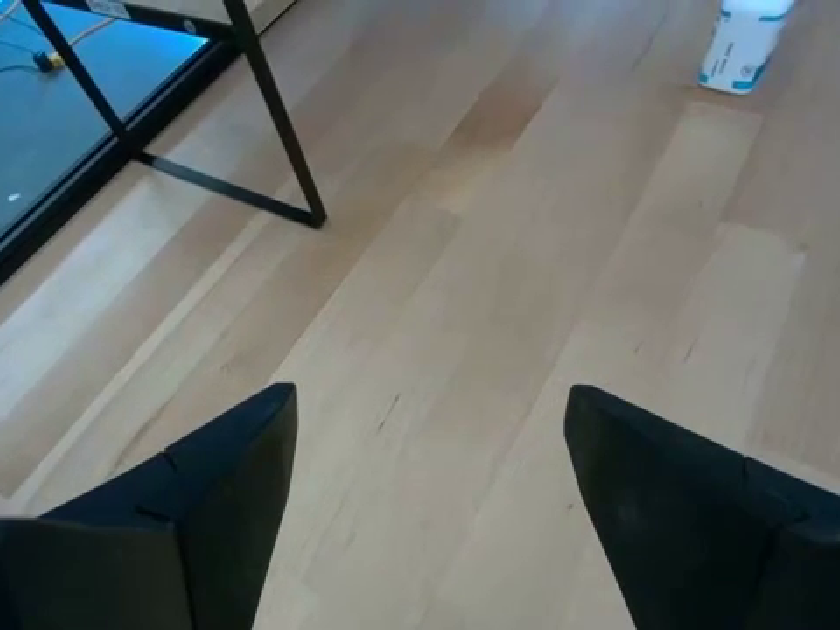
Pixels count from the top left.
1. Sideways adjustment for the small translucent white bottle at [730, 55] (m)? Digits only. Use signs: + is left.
-0.220
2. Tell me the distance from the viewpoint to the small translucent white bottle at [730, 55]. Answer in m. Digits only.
0.370
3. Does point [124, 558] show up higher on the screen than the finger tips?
no
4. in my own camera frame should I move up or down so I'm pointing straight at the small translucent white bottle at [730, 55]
up
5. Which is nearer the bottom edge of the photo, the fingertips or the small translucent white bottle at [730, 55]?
the fingertips
